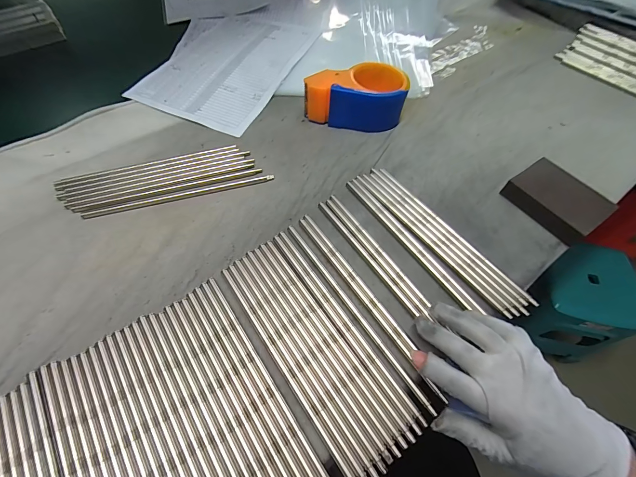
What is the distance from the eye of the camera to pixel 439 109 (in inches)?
18.27

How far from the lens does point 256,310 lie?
0.977 ft

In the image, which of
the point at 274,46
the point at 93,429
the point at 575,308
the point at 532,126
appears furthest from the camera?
the point at 575,308

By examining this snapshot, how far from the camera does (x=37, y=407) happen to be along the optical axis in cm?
25.5

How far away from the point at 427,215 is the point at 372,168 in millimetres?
94

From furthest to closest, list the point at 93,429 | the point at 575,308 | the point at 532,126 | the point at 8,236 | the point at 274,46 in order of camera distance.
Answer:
1. the point at 575,308
2. the point at 274,46
3. the point at 532,126
4. the point at 8,236
5. the point at 93,429

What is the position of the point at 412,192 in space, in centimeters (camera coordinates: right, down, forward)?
(11.8, -5.7, 38.0)

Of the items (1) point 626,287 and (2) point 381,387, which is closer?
(2) point 381,387

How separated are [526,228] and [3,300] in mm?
562

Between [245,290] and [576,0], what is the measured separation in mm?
766

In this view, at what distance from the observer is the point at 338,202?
0.37 metres

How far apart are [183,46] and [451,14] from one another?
53.0 centimetres

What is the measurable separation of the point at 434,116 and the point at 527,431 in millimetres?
401

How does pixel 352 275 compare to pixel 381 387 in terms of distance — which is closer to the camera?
pixel 381 387

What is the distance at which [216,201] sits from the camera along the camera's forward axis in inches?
14.63

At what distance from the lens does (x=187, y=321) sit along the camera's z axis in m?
0.29

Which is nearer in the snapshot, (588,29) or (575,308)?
(588,29)

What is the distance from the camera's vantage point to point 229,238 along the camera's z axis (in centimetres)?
34.5

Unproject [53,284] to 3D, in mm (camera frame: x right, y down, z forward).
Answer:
(-273, 48, 313)

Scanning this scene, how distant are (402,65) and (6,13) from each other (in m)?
0.73

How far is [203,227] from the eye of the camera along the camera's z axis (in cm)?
35.2

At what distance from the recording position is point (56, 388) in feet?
0.86

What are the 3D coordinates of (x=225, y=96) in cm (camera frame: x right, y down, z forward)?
(-14.5, -22.2, 47.5)
